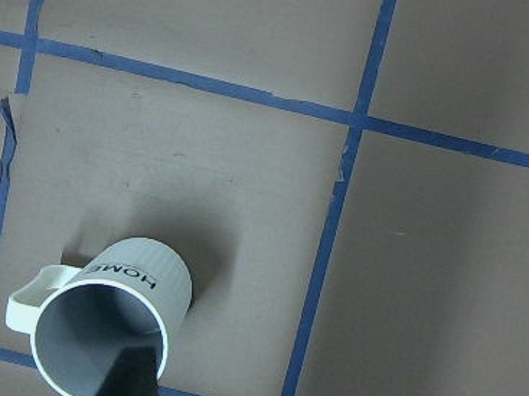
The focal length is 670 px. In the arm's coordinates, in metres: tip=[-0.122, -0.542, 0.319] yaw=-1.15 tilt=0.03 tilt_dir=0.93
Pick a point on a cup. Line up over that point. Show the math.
Cup: pixel (79, 316)
Going straight down, the gripper lands at: (330, 164)
Offset right in the image ≈ -0.177 m
Offset up in the image ≈ -0.100 m
Image right, in the arm's axes = (cos(yaw), sin(yaw)) = (cos(-1.15), sin(-1.15)) = (0.408, -0.913)
Image up, in the arm's axes = (-sin(yaw), cos(yaw)) = (0.913, 0.408)
Move = offset right × image right + offset up × image up = -0.177 × (0.408, -0.913) + (-0.100) × (0.913, 0.408) = (-0.164, 0.121) m
New position = tip + move = (-0.122, -0.542) + (-0.164, 0.121) = (-0.286, -0.421) m
Distance to move = √((-0.164)² + 0.121²) = 0.204 m
Already lined up (within 0.02 m)? 0.204 ≥ 0.02, so no
